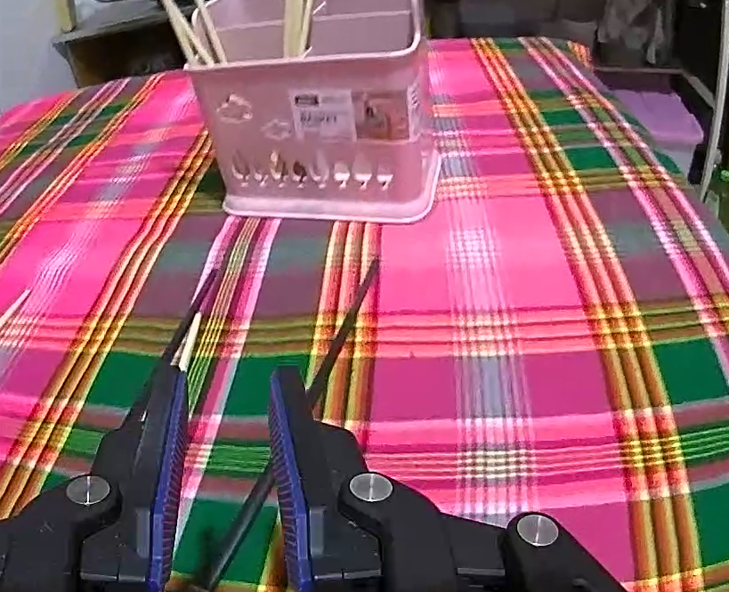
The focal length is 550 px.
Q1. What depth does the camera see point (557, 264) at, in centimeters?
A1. ~29.9 centimeters

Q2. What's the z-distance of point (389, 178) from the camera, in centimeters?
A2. ~33.2 centimeters

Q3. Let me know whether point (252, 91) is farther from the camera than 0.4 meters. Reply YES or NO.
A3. NO

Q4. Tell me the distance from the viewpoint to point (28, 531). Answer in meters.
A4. ~0.062 meters

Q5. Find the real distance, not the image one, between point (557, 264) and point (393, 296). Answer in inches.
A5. ~3.8 inches

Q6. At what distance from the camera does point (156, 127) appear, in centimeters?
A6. ~51.1 centimeters

